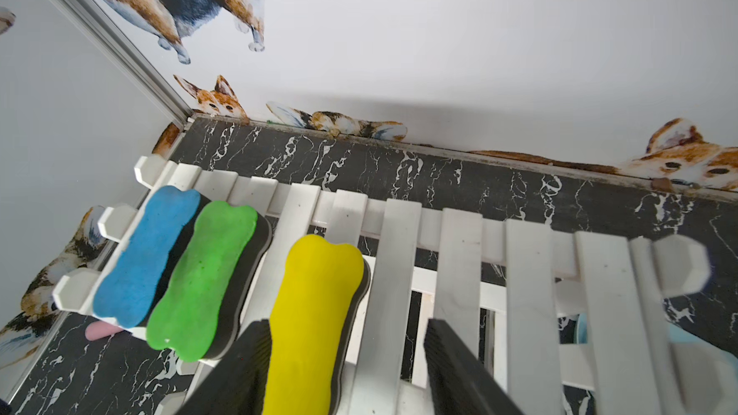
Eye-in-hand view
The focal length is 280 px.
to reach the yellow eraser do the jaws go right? No.
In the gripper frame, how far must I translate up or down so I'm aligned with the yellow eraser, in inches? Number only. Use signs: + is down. 0.9
